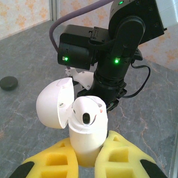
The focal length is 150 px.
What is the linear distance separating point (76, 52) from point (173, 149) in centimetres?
33.3

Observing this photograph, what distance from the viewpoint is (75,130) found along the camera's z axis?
0.069 meters

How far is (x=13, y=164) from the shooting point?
287mm

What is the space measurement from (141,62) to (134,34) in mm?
454

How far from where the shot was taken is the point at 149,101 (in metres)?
0.462

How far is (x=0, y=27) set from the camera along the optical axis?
1.887 ft

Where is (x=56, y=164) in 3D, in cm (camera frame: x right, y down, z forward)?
(-1.6, 3.7, 7.0)

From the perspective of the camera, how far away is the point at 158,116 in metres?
0.425

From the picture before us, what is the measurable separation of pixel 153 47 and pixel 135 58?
1.527ft

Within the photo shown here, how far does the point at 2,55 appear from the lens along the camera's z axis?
0.516 meters

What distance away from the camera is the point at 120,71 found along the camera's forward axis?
0.250m

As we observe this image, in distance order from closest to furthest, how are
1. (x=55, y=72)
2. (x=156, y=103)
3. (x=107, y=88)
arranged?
(x=107, y=88), (x=156, y=103), (x=55, y=72)

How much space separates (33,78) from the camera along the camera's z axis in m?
0.461

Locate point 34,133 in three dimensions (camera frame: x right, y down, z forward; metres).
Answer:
(-0.129, 0.105, 0.337)

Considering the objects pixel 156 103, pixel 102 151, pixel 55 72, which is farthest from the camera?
pixel 55 72

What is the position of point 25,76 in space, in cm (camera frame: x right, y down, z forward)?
(-20.3, -3.8, 45.8)

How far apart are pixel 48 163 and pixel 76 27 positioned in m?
0.224

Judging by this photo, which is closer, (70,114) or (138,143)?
(70,114)

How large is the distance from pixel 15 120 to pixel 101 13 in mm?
582

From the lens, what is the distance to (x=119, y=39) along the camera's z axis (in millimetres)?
196

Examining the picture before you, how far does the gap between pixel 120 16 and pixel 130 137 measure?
0.939 ft

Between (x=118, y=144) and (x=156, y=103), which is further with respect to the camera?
(x=156, y=103)

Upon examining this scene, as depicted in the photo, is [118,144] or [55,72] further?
[55,72]
